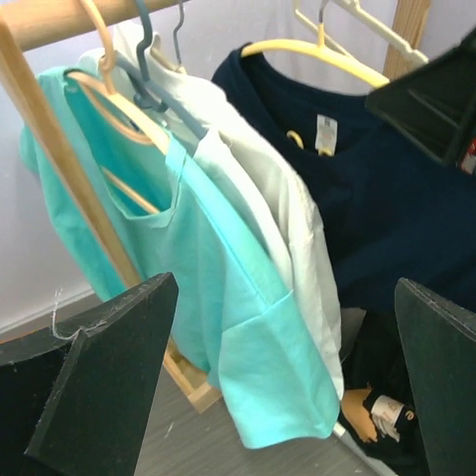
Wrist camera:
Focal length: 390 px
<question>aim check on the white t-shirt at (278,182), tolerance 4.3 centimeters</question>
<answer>nope</answer>
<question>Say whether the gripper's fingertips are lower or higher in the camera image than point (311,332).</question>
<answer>higher</answer>
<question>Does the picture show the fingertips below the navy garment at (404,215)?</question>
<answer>yep</answer>
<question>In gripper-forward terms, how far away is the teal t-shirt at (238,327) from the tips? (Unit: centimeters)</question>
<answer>6.0 centimeters</answer>
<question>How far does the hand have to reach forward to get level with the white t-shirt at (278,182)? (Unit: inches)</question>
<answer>6.0 inches</answer>
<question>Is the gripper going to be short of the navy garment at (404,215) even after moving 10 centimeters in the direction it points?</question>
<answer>yep</answer>
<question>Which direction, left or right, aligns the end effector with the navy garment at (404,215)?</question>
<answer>right</answer>
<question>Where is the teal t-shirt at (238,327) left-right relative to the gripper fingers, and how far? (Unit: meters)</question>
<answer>0.040 meters left</answer>
